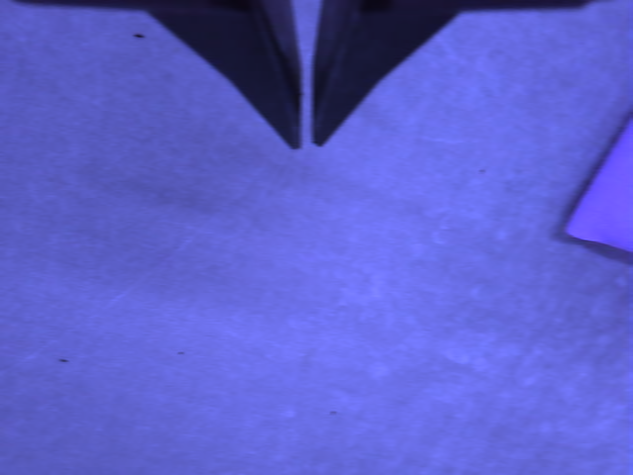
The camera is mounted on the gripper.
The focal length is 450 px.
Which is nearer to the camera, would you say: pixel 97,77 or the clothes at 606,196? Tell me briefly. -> That would be pixel 97,77.
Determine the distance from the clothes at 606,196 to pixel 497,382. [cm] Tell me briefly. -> Roughly 18.5 centimetres in a straight line.
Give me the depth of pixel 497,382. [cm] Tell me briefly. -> It's 40.8 centimetres away.
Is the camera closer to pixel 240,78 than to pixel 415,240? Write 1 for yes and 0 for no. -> 1
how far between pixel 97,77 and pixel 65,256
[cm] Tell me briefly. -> Around 12.6 centimetres.
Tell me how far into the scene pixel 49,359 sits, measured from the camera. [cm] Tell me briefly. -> It's 34.7 centimetres away.
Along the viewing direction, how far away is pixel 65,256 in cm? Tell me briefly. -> Close to 31.9 centimetres.
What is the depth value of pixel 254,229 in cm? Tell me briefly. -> 32.7 centimetres or so.
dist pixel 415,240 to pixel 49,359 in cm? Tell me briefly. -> Roughly 29.7 centimetres.
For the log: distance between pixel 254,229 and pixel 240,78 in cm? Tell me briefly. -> It comes to 24.3 centimetres.
